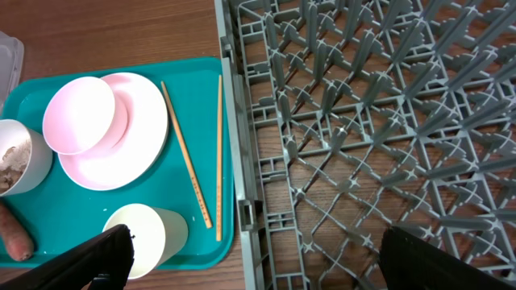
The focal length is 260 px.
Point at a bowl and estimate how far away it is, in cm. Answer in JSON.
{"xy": [85, 118], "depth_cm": 42.3}
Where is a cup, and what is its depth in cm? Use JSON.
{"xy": [156, 225], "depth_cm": 27.6}
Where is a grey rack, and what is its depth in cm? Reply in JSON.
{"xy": [366, 174], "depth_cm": 32.9}
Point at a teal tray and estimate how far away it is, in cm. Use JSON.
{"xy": [61, 214], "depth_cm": 39.7}
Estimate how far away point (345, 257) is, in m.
0.31
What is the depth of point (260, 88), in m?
0.39
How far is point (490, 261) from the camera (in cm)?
28.1
